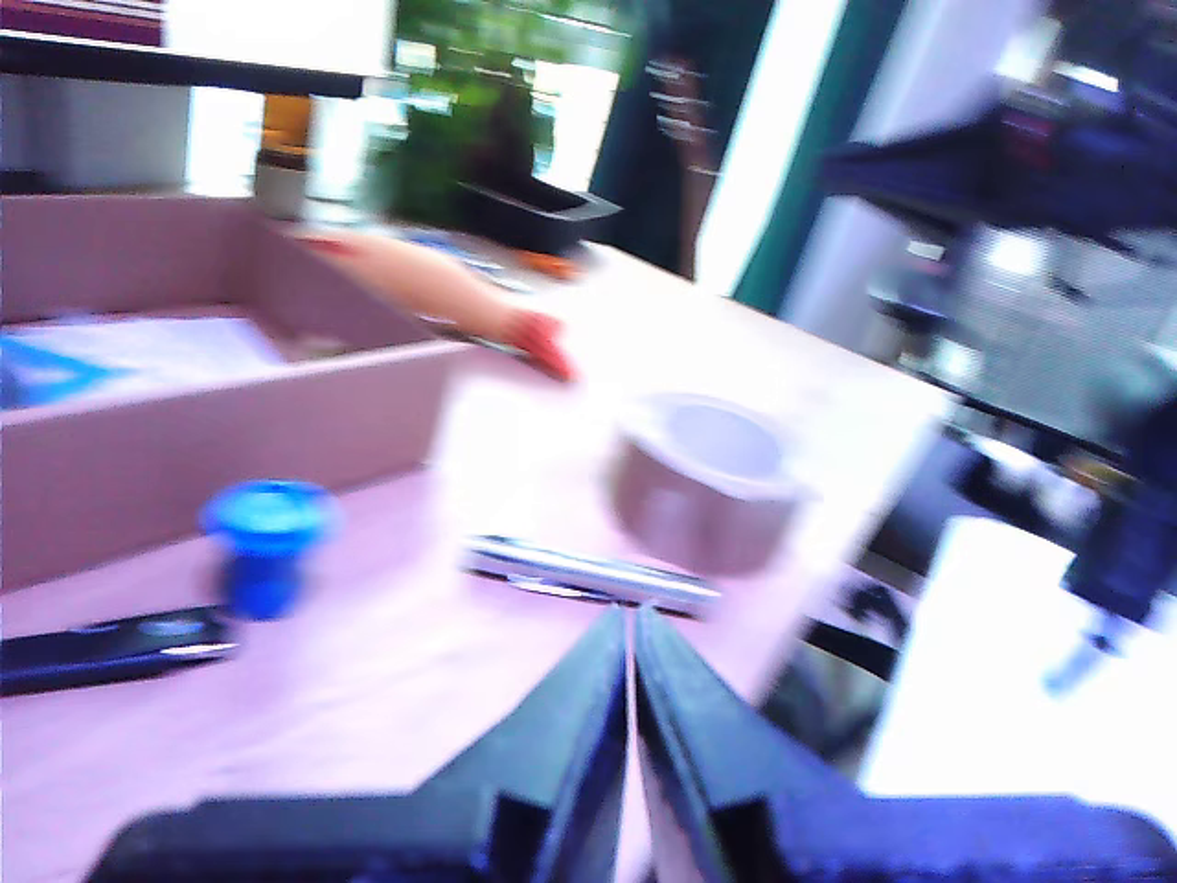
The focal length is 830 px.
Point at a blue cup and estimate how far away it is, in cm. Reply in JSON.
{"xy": [267, 523], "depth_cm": 28.3}
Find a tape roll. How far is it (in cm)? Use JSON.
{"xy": [705, 488], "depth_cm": 38.3}
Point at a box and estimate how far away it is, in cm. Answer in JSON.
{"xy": [107, 479], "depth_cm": 29.7}
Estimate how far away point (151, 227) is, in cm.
47.4
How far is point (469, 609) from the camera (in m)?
0.337
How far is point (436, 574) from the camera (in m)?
0.350
